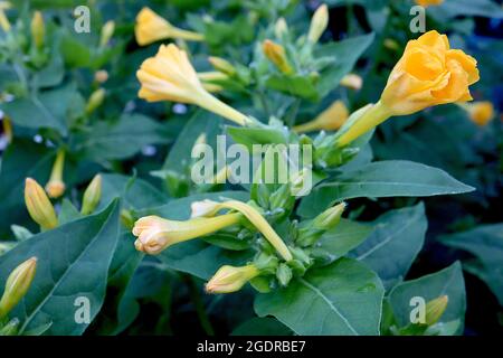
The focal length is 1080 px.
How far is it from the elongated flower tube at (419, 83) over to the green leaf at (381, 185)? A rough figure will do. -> Around 3 centimetres.
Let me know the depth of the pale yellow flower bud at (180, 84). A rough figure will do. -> Approximately 37 centimetres.
